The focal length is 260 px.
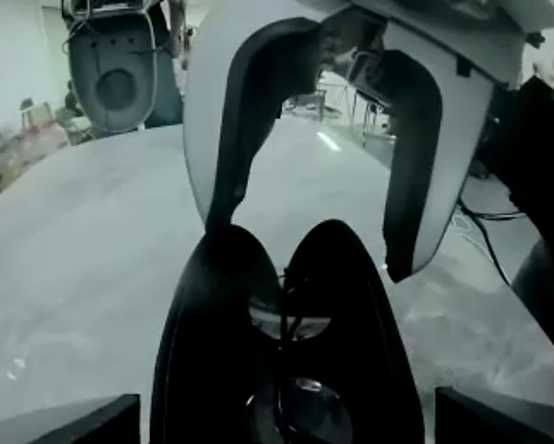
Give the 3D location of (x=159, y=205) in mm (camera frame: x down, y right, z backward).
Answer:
(-20, -124, -266)

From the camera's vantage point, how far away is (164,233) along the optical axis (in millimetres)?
226

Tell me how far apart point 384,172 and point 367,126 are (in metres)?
2.359

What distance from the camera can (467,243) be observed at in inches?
8.61

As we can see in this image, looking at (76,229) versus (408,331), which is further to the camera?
(76,229)

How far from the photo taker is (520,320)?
0.144 metres

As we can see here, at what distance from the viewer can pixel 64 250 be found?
0.686 feet

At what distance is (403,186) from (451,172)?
0.023 metres

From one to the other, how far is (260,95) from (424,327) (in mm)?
166

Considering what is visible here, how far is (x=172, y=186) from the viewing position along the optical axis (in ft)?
0.987

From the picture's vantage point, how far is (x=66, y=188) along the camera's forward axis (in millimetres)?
321

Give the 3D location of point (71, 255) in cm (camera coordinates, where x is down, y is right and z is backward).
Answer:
(2.4, -18.8, -20.3)

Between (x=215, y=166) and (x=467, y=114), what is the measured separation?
11.7 cm

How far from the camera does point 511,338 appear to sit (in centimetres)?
13.3

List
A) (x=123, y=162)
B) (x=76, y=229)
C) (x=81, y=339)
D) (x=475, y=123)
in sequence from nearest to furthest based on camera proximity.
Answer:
(x=475, y=123)
(x=81, y=339)
(x=76, y=229)
(x=123, y=162)

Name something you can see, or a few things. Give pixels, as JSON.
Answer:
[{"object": "case", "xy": [205, 400]}, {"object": "tall dark machine", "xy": [119, 21]}]

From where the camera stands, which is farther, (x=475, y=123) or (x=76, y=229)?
(x=76, y=229)

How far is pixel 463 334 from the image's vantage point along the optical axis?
138mm
